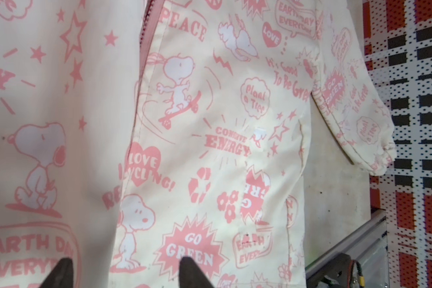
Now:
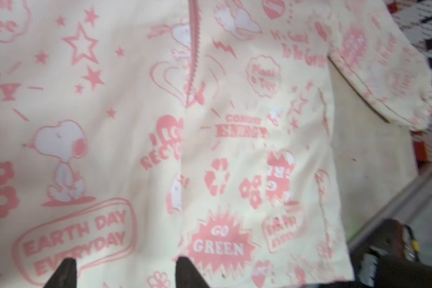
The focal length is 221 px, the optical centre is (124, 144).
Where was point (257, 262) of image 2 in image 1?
[223, 275]
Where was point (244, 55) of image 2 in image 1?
[240, 74]
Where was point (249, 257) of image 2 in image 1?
[217, 269]
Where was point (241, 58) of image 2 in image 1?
[237, 76]
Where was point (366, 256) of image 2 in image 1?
[320, 283]
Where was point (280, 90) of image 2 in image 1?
[267, 114]
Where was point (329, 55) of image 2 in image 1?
[312, 92]
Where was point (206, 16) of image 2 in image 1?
[210, 29]
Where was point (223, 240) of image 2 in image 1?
[195, 248]
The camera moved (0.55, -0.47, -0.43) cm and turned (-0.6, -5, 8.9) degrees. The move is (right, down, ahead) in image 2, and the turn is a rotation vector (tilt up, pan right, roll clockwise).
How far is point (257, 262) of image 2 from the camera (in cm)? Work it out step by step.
In image 1: (223, 275)
Lens distortion: small, but non-square pixels can throw off triangulation
Depth by eye ≈ 20.5 cm
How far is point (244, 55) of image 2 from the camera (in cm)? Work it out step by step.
In image 1: (240, 74)
Lens distortion: small, but non-square pixels can throw off triangulation
Depth by eye ≈ 19.8 cm
